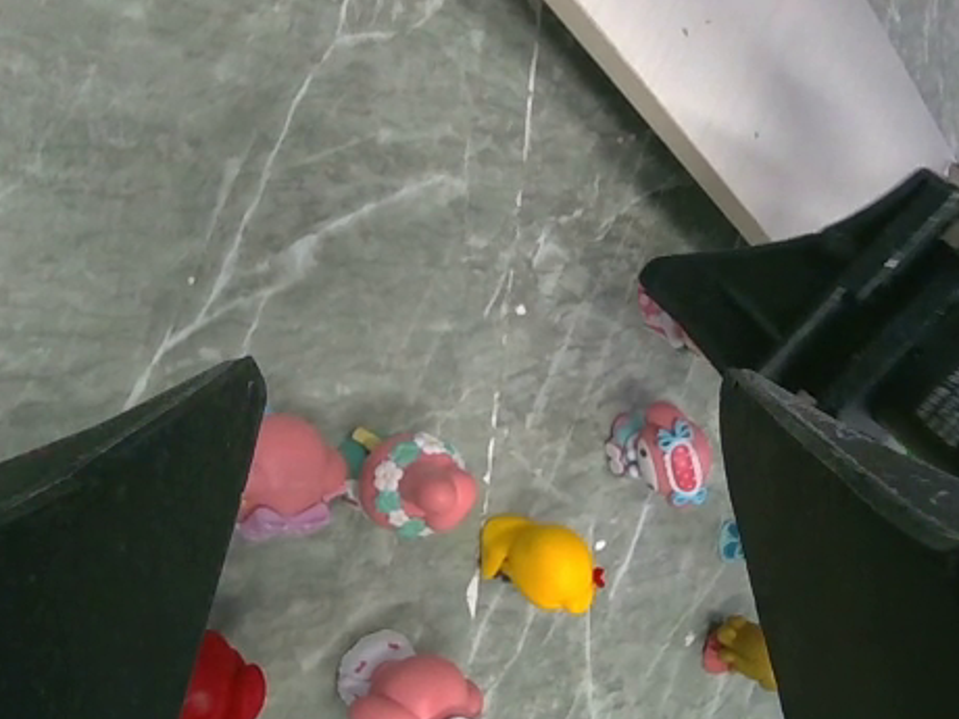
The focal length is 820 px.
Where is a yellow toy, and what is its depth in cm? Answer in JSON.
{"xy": [543, 559], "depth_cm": 36.6}
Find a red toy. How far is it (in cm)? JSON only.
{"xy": [226, 690], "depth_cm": 26.9}
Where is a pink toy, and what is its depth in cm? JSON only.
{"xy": [411, 701], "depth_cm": 31.5}
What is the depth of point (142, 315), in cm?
30.0
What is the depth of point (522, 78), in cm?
42.0
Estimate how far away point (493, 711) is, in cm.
40.2
